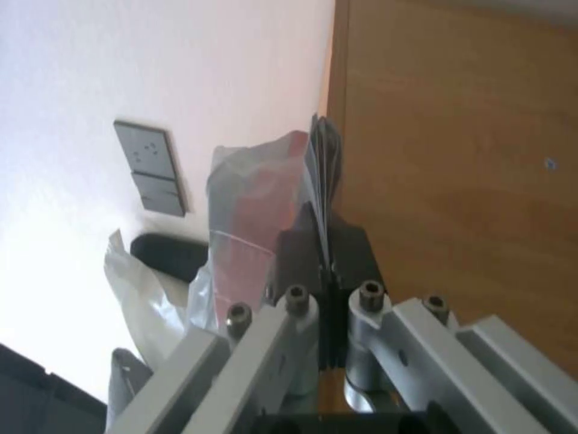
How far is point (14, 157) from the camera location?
0.586 meters

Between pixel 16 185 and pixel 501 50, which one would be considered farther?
pixel 16 185

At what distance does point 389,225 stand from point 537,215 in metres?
0.100

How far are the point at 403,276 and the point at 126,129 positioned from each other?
487 mm

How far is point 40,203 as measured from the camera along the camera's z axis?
0.676 m

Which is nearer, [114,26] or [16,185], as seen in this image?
[114,26]

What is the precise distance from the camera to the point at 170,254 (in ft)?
2.257

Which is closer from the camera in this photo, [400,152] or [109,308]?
[400,152]

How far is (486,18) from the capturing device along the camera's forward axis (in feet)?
0.941

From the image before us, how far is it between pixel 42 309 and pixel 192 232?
97.7 centimetres

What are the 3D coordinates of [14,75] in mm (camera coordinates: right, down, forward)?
(-441, -168, 464)

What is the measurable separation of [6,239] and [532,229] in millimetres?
1162

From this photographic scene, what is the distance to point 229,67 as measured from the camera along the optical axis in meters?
0.388

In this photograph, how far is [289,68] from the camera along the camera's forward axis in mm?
375

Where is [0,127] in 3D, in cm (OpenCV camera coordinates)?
(-53.8, -12.3, 53.9)

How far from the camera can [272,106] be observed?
41.6 centimetres

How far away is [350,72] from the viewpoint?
228 mm
